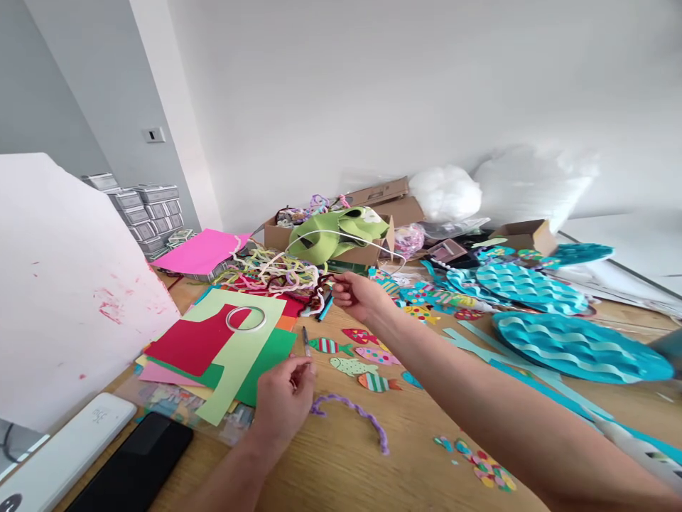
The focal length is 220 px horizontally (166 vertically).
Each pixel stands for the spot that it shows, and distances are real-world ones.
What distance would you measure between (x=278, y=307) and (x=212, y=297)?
0.598 feet

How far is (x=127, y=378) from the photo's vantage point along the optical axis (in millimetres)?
289

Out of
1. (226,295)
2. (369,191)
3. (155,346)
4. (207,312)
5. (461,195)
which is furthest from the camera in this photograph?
(369,191)

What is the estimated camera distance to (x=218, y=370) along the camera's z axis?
0.337m

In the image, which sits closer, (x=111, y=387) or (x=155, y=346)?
(x=111, y=387)

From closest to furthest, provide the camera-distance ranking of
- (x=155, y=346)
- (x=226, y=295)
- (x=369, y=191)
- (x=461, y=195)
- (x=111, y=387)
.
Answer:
(x=111, y=387) < (x=155, y=346) < (x=226, y=295) < (x=461, y=195) < (x=369, y=191)

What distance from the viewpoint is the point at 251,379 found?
0.332 meters

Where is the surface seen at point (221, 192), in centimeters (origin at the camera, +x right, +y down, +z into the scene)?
(-70.3, -51.1, 120.0)

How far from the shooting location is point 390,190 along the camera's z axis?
0.953 metres

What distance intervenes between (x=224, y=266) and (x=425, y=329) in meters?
0.505

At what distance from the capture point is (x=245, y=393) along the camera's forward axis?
0.314 m

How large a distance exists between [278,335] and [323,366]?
0.104 metres

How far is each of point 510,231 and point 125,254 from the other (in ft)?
3.468

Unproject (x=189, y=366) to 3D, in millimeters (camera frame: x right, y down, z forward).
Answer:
(-256, 258, 330)

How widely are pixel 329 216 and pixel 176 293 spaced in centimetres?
48.1

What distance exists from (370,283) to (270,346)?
24.1 cm

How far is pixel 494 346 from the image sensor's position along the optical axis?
529 millimetres

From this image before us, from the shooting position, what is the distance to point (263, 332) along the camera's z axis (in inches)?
16.66

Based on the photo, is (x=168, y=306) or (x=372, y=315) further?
(x=168, y=306)

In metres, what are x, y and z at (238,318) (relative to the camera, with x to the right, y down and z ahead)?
(-0.218, 0.182, 0.448)

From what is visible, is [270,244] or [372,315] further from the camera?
[270,244]

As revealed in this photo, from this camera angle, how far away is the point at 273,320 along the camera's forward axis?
1.491ft

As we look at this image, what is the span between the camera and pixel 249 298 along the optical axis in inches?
20.00
